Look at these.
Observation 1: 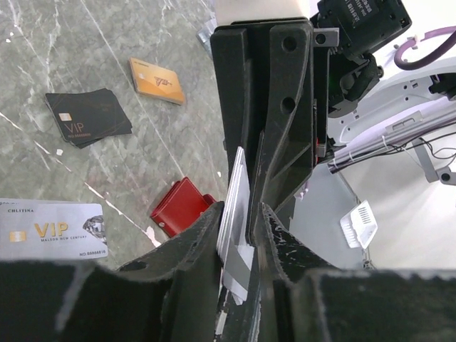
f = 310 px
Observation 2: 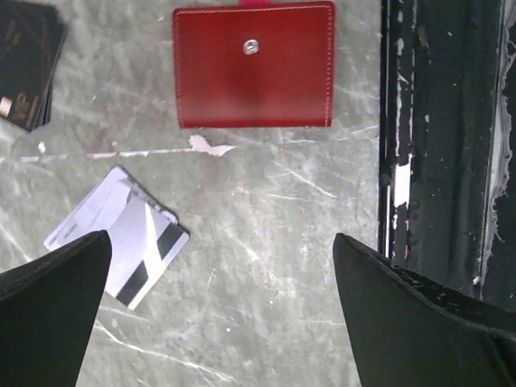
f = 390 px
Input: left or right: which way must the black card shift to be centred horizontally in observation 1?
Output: right
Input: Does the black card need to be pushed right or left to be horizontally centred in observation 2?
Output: right
